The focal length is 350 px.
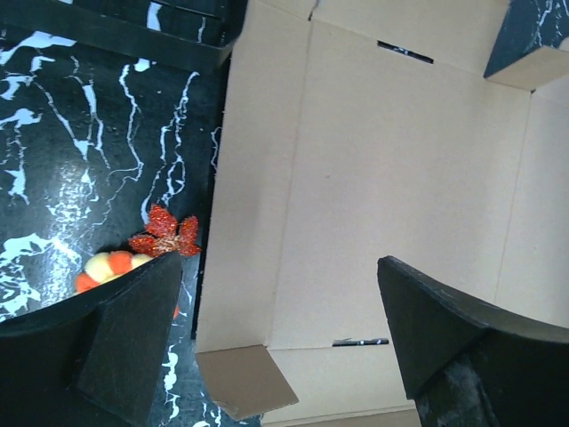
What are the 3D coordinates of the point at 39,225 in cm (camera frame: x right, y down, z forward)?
(-15.4, 0.5, 21.5)

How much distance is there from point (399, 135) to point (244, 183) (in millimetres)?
143

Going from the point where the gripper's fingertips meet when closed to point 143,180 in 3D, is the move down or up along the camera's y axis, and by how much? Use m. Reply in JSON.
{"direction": "up", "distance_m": 0.044}

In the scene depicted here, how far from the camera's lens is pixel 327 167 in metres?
0.279

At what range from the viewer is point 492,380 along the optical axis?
2.55 inches

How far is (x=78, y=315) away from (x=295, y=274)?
20.8 cm

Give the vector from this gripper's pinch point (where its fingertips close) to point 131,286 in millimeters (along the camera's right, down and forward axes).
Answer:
(-44, 1, -46)

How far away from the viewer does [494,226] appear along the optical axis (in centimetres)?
35.2

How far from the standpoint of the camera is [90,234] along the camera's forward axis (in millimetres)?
225

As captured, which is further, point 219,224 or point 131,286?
point 219,224

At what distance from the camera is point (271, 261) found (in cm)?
27.2

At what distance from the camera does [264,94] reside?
25.4cm

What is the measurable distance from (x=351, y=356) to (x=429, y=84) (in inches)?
9.89

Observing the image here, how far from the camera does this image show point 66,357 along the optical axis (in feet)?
0.238

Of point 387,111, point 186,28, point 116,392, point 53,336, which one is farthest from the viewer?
point 387,111

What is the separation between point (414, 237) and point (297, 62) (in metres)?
0.183

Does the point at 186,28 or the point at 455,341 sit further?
the point at 186,28

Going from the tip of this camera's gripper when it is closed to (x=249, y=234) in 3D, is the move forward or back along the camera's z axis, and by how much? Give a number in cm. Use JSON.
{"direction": "forward", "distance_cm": 11.3}

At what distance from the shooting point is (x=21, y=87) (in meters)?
0.204

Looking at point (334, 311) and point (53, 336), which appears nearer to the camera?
point (53, 336)

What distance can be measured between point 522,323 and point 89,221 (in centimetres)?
23.5

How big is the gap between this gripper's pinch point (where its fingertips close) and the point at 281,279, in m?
0.131

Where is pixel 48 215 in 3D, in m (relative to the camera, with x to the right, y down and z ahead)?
(-0.149, -0.001, 0.216)

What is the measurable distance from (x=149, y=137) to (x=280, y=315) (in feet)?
0.543

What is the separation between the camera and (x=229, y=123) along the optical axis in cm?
24.7

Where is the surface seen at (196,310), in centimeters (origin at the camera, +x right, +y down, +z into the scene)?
(-6.6, 6.9, 25.6)

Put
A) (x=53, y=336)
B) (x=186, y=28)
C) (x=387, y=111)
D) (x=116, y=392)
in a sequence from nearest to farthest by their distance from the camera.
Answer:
(x=53, y=336) → (x=116, y=392) → (x=186, y=28) → (x=387, y=111)
